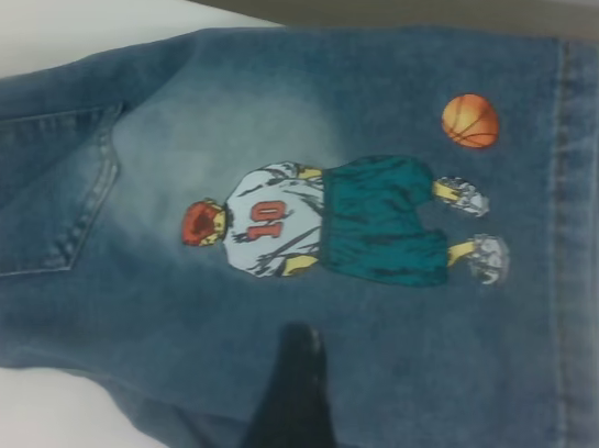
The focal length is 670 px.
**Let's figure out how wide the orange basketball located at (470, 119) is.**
Approximately 2.6 centimetres.

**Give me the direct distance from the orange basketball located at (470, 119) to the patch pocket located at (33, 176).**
Approximately 24.9 centimetres.

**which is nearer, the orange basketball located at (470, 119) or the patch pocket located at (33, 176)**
The orange basketball.

